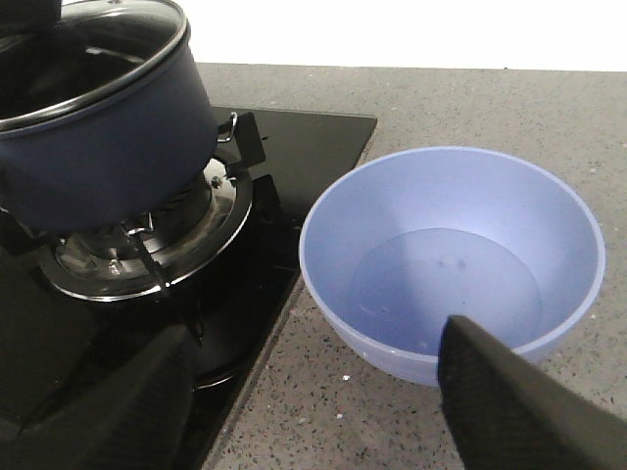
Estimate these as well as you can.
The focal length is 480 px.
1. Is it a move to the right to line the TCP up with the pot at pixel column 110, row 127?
no
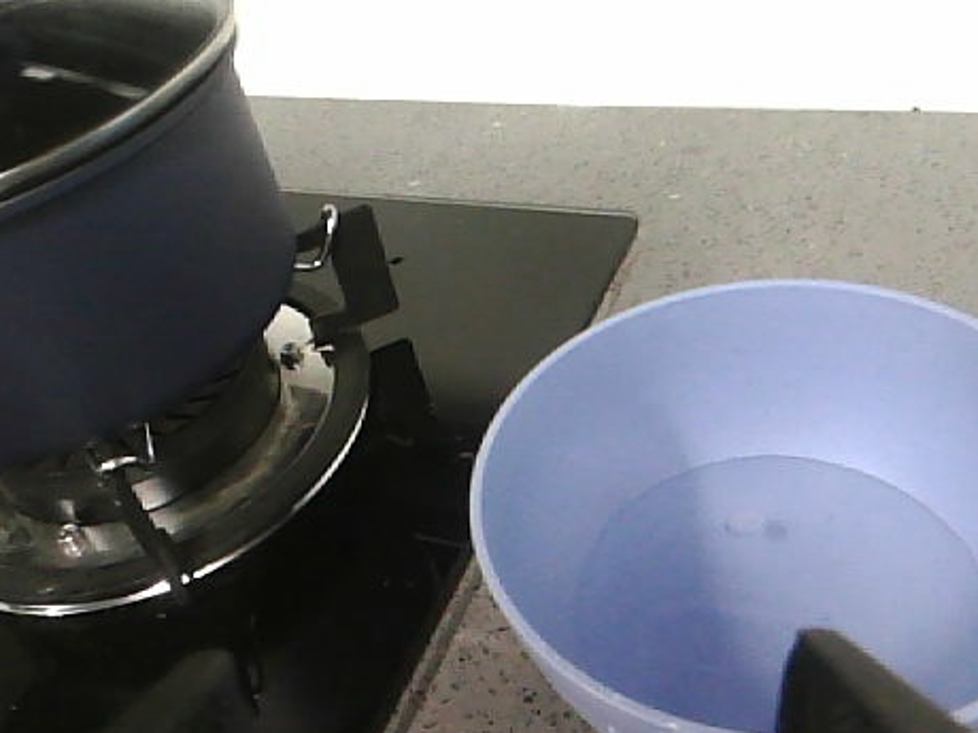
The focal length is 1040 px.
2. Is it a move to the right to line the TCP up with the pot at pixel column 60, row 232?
no
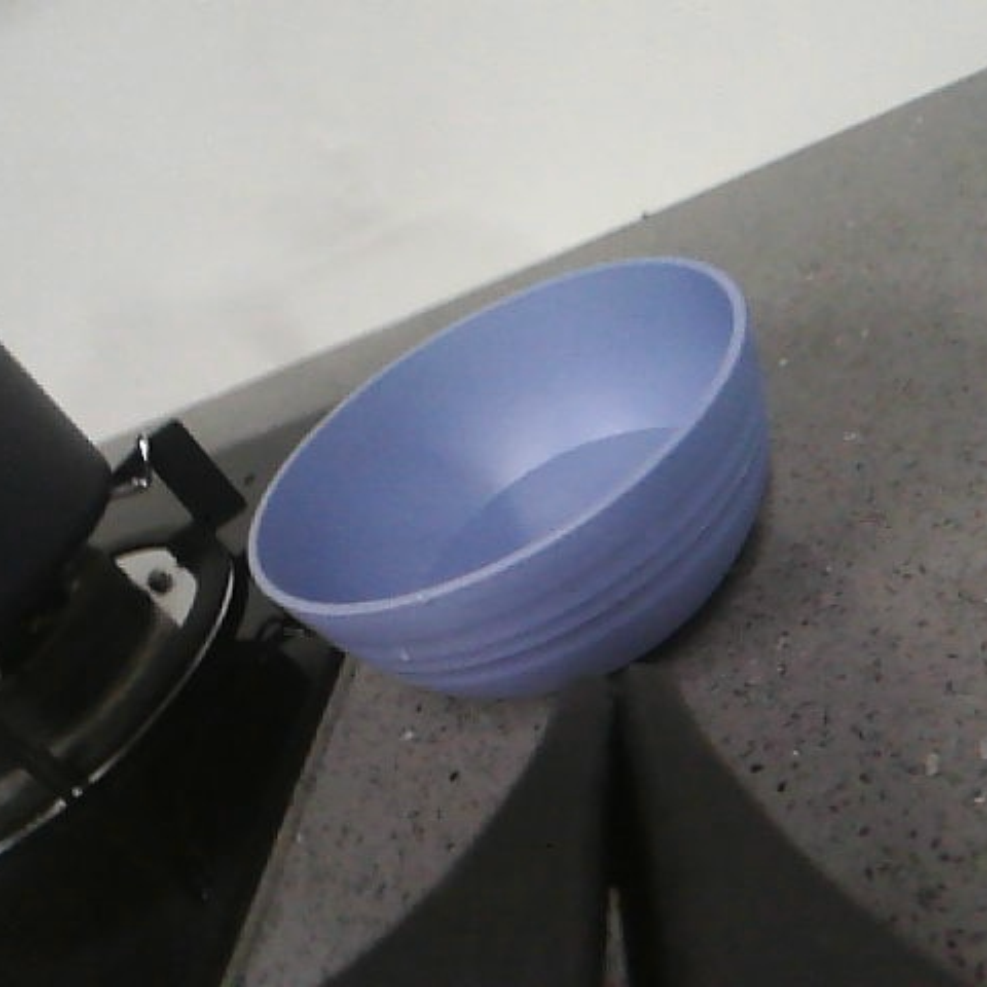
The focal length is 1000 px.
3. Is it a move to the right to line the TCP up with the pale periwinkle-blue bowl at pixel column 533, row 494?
no
